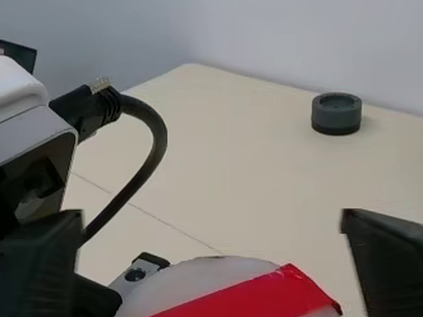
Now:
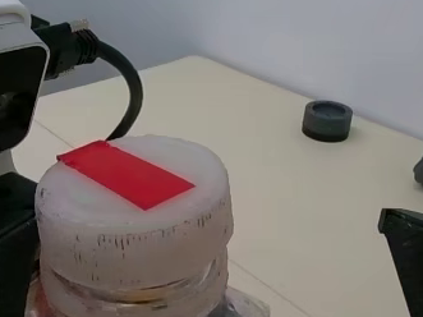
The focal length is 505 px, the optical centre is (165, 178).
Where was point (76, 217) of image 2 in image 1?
moved
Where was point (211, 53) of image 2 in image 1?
[205, 58]
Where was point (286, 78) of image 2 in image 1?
[286, 74]
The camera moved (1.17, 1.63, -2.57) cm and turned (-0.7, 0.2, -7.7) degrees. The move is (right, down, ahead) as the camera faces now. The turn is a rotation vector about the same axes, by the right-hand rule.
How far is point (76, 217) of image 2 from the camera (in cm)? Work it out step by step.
Same point in image 1: it moved, so can't triangulate
Depth by eye: about 9.4 cm
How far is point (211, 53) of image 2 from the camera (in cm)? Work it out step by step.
Same point in image 1: (205, 58)
Lens distortion: small
Corrected for the turn = (205, 58) rotated by (0.7, -0.2, 7.7) degrees = (220, 58)
Parallax in x = 220 - 211 = 9 px, too small to triangulate
Depth by eye: about 91.6 cm
